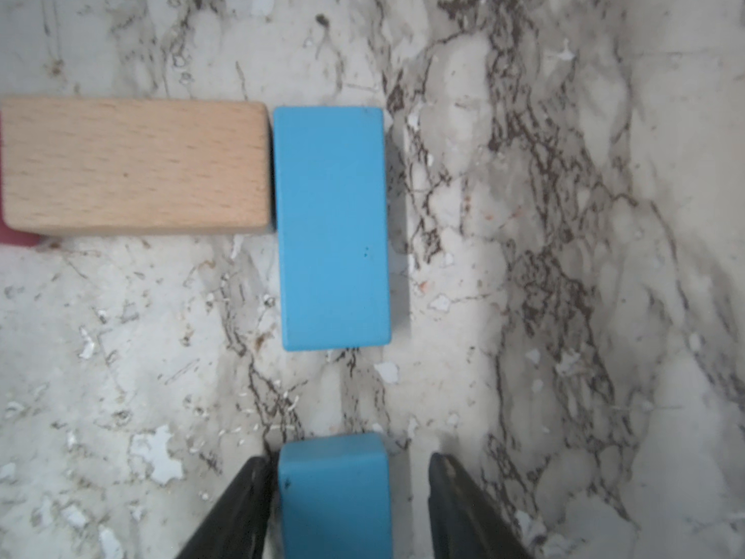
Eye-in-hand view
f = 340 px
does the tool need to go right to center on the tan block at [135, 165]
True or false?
False
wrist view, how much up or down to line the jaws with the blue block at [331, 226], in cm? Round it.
6 up
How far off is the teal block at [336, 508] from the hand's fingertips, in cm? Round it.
1
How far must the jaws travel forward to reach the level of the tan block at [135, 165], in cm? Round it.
2
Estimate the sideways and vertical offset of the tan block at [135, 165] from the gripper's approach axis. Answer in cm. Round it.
5 left; 8 up
